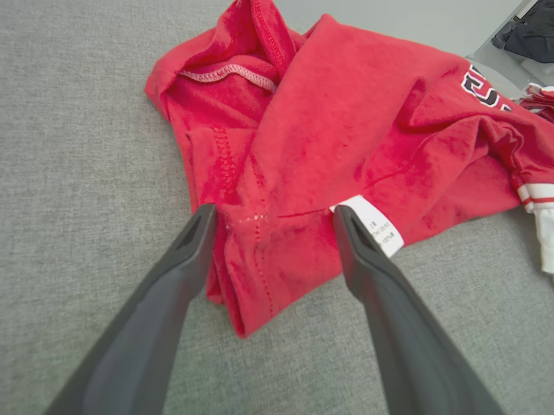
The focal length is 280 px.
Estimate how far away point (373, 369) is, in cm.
11.9
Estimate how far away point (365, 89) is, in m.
0.147
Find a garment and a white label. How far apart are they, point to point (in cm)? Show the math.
Garment: at (314, 124), depth ≈ 12.9 cm
White label: at (386, 235), depth ≈ 12.5 cm
Difference across the image ≈ 5.9 cm
Depth difference = 12.9 − 12.5 = 0.4 cm
Distance = √(difference across the image² + depth difference²) = √(5.9² + 0.4²) = 5.9 cm
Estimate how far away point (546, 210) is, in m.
0.188
